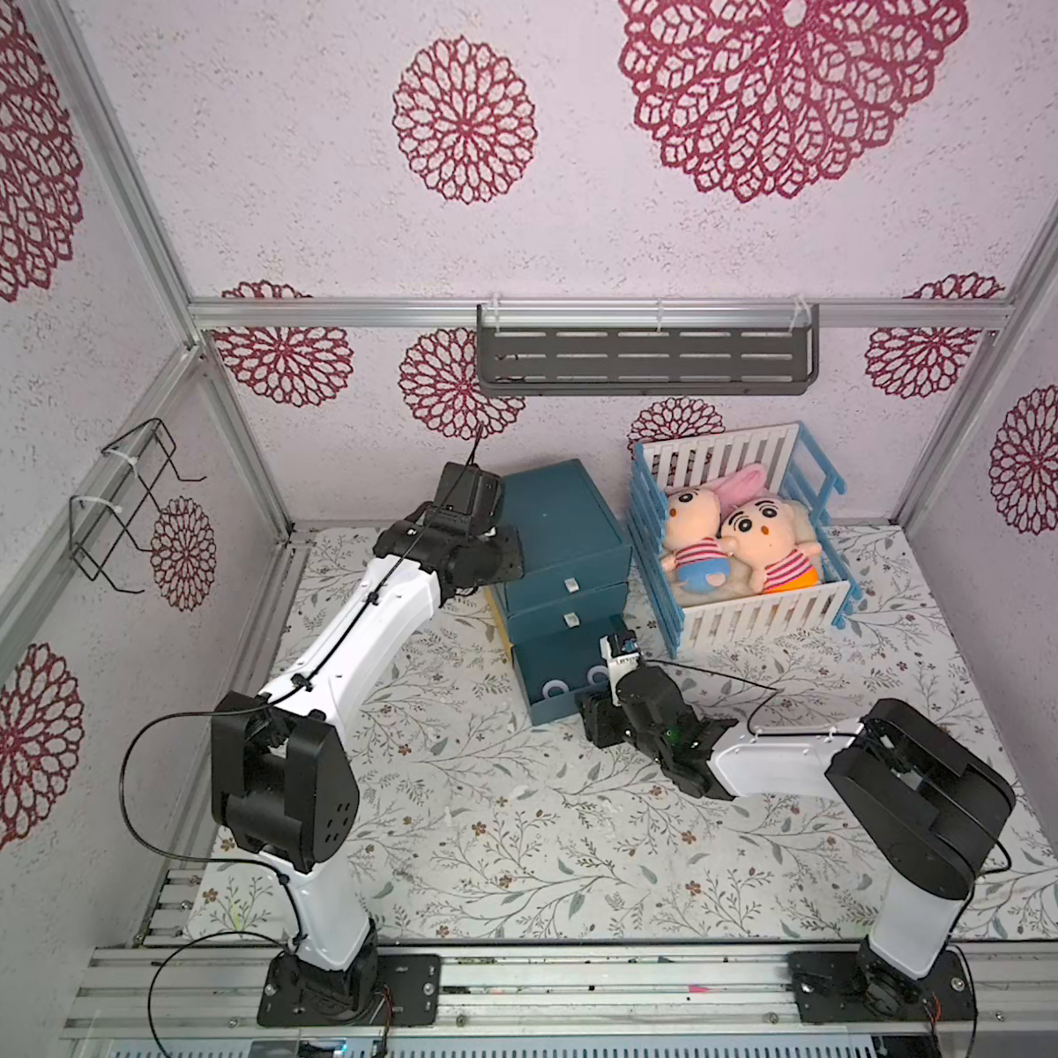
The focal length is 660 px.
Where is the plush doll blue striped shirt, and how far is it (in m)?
(704, 568), 1.056 m
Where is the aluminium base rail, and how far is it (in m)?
(813, 987), 0.754 m
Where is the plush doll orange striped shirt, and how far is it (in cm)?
(762, 533), 102.5 cm
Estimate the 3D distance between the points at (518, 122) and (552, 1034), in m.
1.059
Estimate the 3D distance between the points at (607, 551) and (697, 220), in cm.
45.6
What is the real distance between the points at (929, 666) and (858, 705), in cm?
15.0
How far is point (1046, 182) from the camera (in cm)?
84.8
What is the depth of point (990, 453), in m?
1.048
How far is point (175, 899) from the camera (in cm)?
84.3
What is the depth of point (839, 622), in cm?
108.7
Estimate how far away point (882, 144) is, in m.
0.809
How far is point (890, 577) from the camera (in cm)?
116.0
